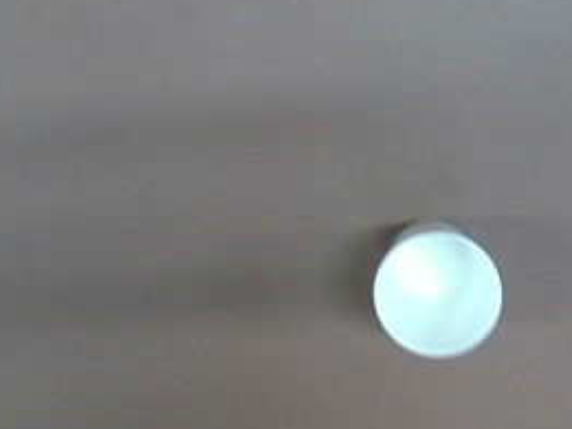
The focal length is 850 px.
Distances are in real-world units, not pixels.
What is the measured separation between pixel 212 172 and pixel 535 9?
0.236 metres

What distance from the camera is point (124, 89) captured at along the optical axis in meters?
0.577

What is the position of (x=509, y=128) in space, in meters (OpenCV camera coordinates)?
(0.148, -0.056, 0.553)

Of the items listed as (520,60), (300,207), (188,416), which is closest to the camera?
(520,60)

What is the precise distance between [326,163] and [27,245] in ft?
0.704

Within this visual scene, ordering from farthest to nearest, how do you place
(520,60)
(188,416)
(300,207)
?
(188,416) > (300,207) > (520,60)

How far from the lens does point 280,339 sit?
60.0 centimetres

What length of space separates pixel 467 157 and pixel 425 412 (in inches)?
7.30

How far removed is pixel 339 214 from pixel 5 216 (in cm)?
22.9

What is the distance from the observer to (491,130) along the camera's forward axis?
21.85 inches

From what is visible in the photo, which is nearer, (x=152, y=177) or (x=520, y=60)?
(x=520, y=60)

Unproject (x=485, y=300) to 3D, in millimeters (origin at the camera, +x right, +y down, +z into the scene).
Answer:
(122, 53, 510)

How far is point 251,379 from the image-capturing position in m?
0.608

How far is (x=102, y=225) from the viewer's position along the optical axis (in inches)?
23.51

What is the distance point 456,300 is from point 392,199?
85 mm

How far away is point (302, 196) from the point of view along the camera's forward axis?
1.897 ft

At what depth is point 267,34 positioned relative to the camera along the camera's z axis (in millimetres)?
559

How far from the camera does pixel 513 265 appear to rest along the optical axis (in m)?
0.571

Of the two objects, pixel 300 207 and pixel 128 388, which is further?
pixel 128 388

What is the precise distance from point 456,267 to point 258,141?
0.156 m

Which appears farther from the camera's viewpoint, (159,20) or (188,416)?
(188,416)

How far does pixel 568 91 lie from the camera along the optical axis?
544 mm

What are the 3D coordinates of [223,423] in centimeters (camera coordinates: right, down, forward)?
(-4.4, 15.2, 61.8)
